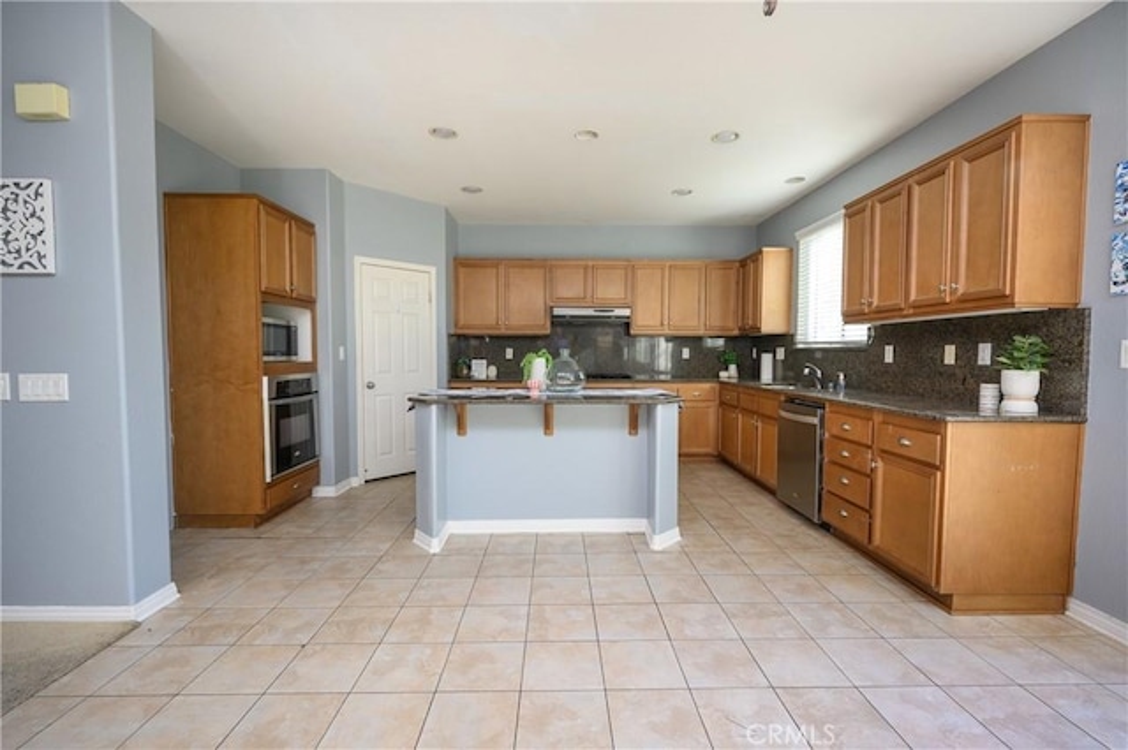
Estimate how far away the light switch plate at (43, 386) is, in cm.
217.2
